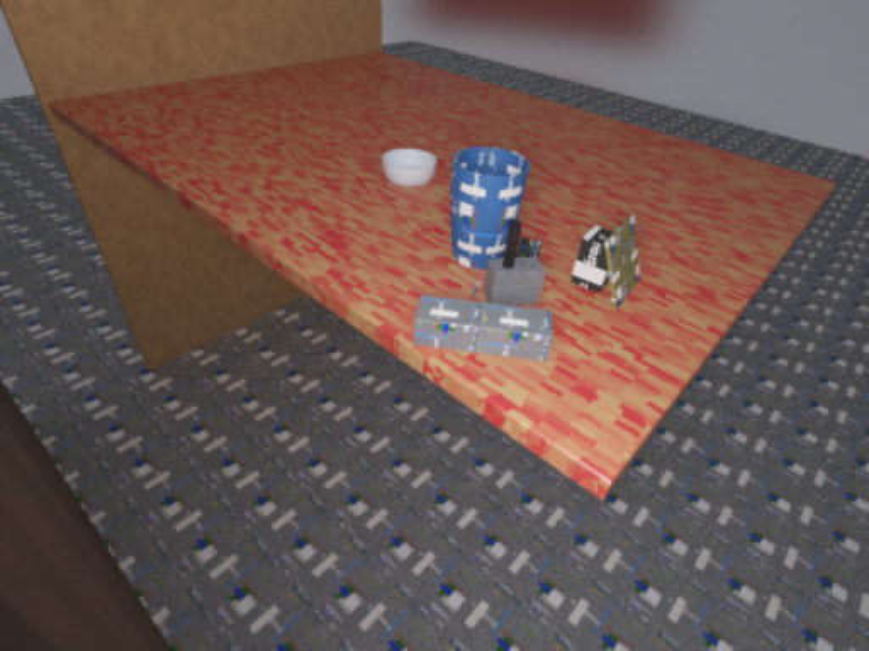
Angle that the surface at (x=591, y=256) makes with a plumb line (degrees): 0 degrees
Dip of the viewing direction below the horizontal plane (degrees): 39 degrees
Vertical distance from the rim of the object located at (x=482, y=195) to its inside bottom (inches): 5.4 inches
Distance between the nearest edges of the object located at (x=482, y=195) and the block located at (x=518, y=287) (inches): 1.8 inches
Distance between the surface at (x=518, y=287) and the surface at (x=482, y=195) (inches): 4.9 inches
